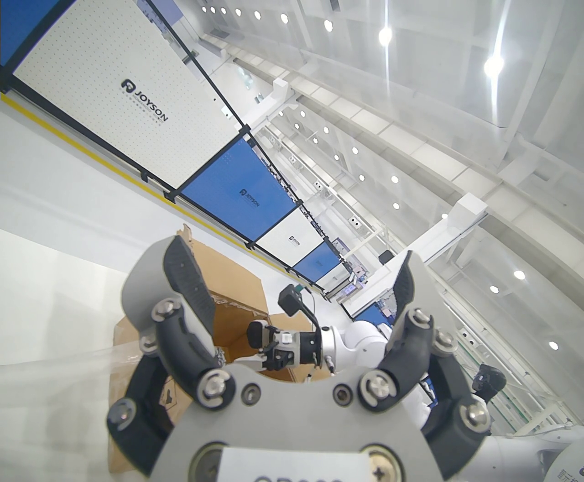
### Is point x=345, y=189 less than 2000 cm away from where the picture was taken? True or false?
True.

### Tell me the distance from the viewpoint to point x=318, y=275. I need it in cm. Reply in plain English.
In this image, the depth of point x=318, y=275 is roughly 611.2 cm.

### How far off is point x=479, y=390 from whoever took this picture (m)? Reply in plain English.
Relative to the camera, point x=479, y=390 sits at a depth of 1.566 m.

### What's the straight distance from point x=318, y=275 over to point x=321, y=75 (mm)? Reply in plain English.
Straight-line distance, point x=318, y=275 to point x=321, y=75: 8729 mm.

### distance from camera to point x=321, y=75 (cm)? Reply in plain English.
The estimated depth of point x=321, y=75 from the camera is 919.3 cm.

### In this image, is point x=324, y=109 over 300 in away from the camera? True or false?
True.

